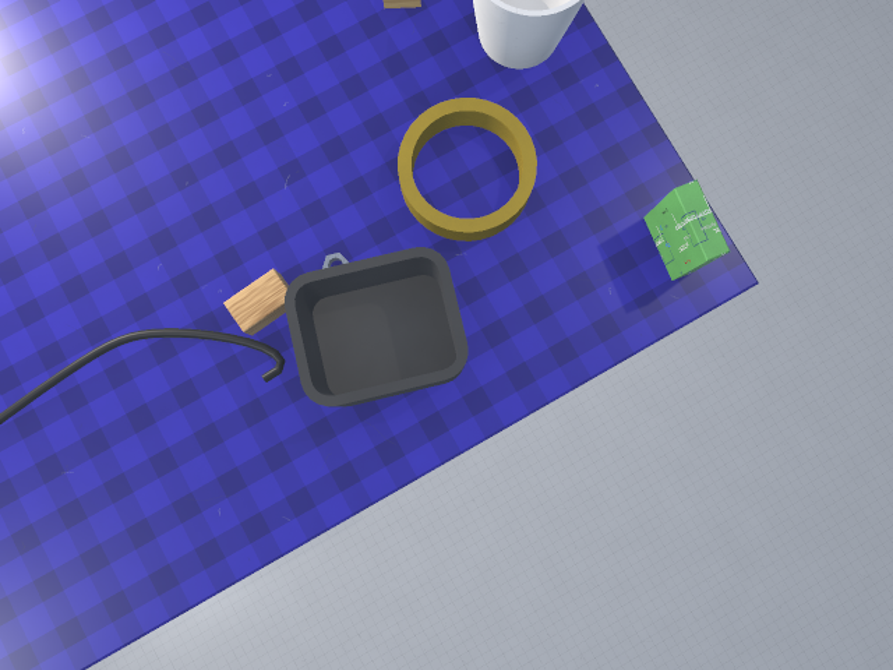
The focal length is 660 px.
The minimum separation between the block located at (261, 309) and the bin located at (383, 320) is 0.4 cm.
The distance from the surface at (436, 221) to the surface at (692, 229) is 16.3 cm.
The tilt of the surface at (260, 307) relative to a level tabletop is 1°.
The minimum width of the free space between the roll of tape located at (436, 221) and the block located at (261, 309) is 10.0 cm.
